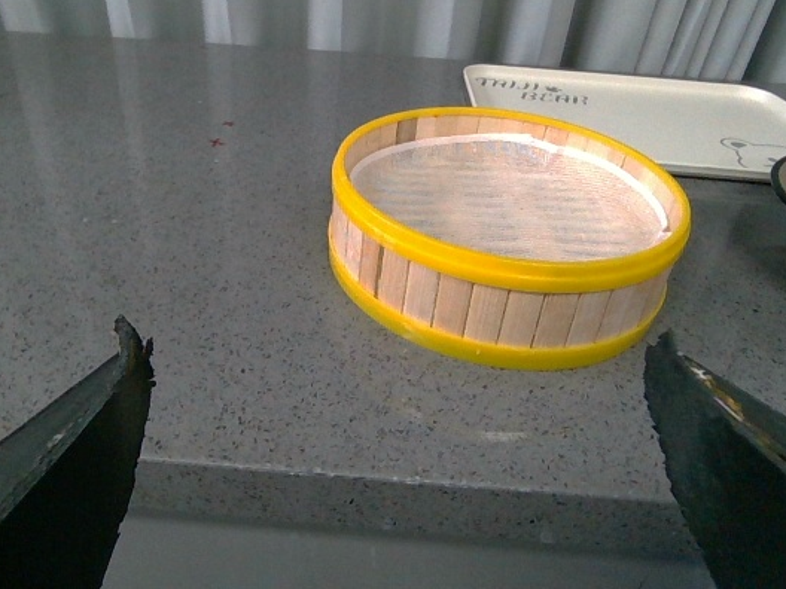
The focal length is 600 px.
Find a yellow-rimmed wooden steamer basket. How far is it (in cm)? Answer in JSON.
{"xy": [512, 240], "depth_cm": 37.2}
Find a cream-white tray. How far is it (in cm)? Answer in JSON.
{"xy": [728, 131], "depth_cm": 64.0}
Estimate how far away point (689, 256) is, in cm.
42.1
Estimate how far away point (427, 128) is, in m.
0.459
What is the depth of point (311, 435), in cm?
27.3
